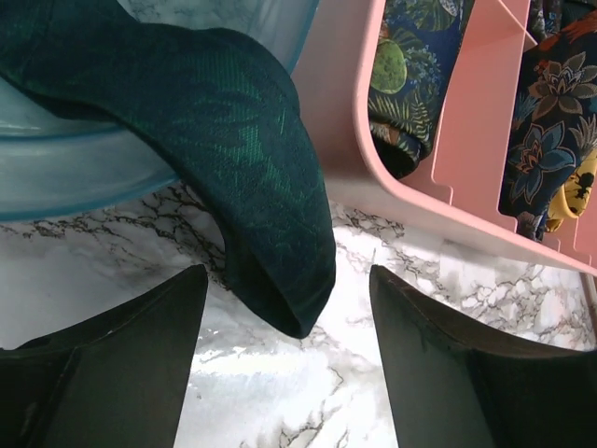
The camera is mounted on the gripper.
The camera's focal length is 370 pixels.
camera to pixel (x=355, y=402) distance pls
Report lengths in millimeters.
It's 234mm away.

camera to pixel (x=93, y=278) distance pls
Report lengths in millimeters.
It's 142mm away.

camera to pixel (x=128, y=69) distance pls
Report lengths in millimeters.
It's 84mm away.

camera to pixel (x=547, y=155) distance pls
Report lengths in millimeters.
It's 174mm away.

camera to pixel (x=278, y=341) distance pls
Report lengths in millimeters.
It's 196mm away.

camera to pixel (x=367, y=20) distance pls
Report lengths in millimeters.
It's 106mm away.

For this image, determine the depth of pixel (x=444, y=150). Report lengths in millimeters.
I'd estimate 219mm.

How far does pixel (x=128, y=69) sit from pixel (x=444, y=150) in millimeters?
Around 185mm, point to point.

